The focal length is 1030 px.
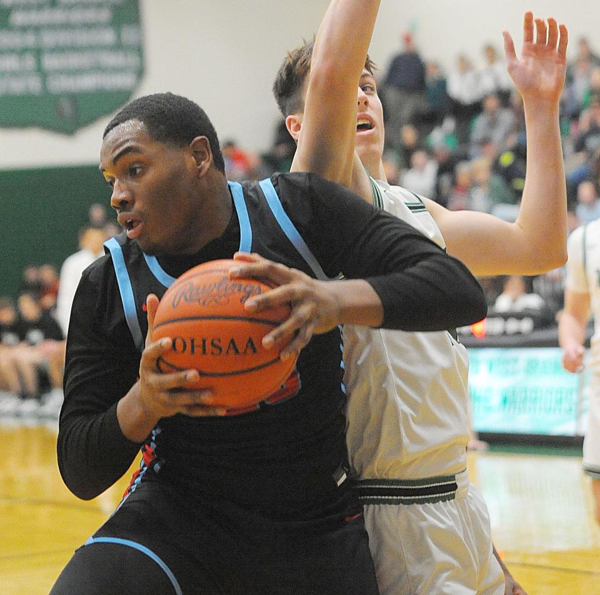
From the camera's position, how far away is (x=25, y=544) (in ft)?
19.6

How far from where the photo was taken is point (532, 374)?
8.97m

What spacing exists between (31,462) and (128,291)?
7.31 metres

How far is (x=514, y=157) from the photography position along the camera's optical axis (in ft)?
48.4

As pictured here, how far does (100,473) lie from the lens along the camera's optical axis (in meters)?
2.38

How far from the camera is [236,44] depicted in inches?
758

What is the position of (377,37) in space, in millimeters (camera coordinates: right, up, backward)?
(1435, 4800, -19047)

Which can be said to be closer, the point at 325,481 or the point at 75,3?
the point at 325,481

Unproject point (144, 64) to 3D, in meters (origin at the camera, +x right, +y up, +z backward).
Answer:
(-2.72, 4.07, -18.02)

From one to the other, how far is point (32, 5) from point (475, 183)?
7746 millimetres

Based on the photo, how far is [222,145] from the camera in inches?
714

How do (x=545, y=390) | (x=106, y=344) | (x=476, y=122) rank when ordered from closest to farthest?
(x=106, y=344), (x=545, y=390), (x=476, y=122)

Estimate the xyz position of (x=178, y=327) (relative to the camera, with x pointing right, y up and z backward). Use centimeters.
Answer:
(-24, -6, -207)

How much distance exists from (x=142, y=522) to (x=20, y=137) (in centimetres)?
1593

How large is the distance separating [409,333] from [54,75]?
15.5 metres

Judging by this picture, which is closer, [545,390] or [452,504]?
[452,504]

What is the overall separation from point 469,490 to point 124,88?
15686mm

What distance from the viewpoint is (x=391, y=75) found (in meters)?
17.6

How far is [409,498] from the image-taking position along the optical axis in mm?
2709

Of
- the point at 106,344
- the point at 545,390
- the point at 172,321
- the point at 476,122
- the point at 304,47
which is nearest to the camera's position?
the point at 172,321

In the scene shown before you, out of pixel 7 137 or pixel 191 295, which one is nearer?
pixel 191 295

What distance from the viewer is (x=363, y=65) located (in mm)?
2650

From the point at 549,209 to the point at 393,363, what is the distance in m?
0.78
